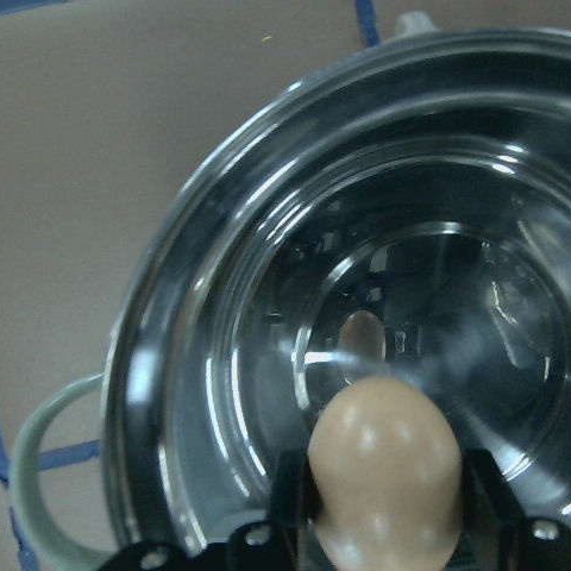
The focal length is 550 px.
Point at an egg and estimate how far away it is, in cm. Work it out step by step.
Location: (383, 451)
Opposite edges: (312, 474), (460, 474)
Apparent size = 460 - 312 = 148 px
Actual size ≈ 4.0 cm
Depth = focal length × actual size / apparent size = 550 × 4.0 / 148 = 14.9 cm
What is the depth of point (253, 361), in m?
0.246
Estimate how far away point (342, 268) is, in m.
0.254
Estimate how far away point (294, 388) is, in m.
0.256
